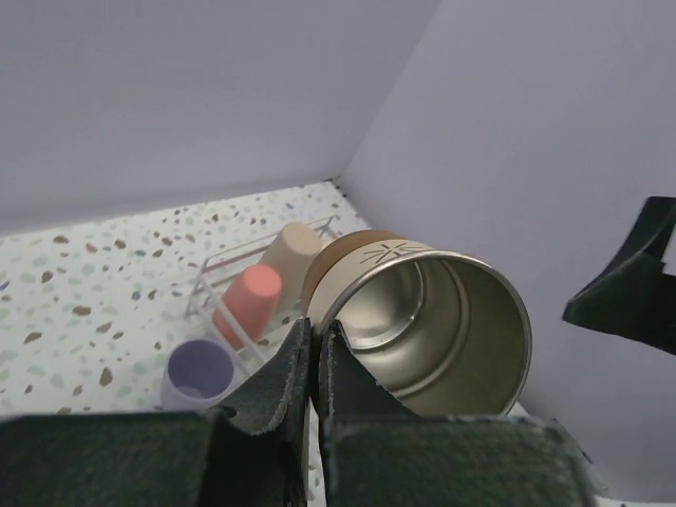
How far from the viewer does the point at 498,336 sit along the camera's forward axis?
6.12 inches

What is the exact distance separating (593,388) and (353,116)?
72.4 cm

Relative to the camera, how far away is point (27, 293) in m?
0.531

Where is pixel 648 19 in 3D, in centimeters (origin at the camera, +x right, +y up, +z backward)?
(43.7, 34.2, -58.8)

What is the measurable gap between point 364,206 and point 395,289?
856mm

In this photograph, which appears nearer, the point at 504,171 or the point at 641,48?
the point at 641,48

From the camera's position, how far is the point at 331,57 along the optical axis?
72.6cm

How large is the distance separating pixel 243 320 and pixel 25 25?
0.395m

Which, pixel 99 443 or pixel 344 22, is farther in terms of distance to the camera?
pixel 344 22

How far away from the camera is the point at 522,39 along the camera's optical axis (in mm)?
707

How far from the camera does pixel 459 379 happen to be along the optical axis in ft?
0.544

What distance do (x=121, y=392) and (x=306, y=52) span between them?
0.578 metres

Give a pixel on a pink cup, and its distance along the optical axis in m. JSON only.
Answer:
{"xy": [249, 301], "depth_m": 0.516}

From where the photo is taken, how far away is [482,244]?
0.851 meters

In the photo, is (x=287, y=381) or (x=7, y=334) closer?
(x=287, y=381)

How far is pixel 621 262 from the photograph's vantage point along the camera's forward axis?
0.267 metres

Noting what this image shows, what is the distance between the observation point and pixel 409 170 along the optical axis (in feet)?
3.059

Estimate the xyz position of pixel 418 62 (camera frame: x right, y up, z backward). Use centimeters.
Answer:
(15.4, 40.5, -85.4)
